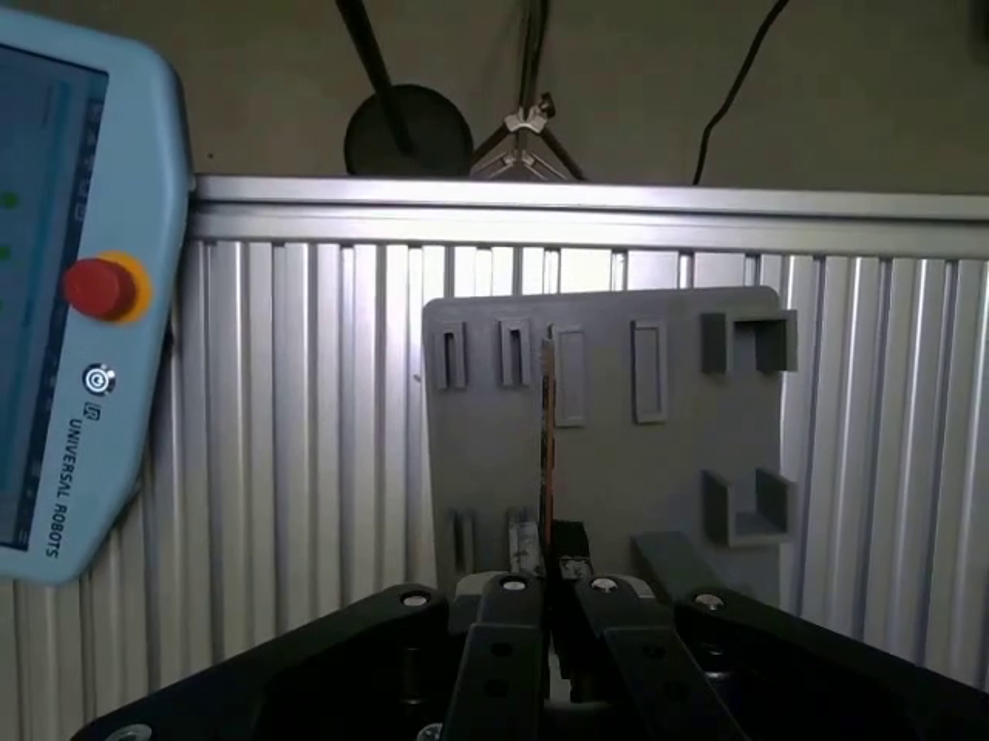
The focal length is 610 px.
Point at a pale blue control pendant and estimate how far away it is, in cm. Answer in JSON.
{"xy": [64, 307], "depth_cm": 31.7}
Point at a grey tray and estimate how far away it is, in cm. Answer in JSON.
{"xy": [618, 477], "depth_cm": 35.8}
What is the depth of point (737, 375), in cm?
35.6
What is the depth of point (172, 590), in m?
0.367
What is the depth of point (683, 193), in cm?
35.2
